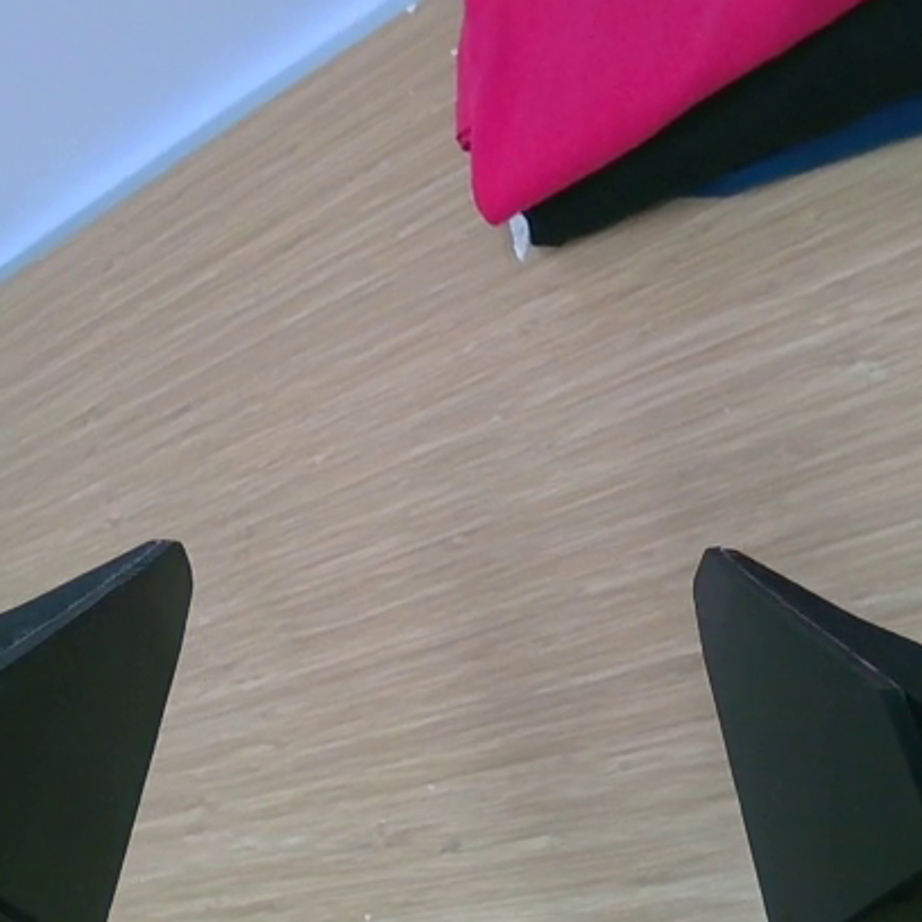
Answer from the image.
(1) How far forward until the jaws are level with the red cloth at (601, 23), in cm?
Solution: 27.0 centimeters
(2) Where does the red cloth sit, left or right, with respect to the gripper?
Solution: right
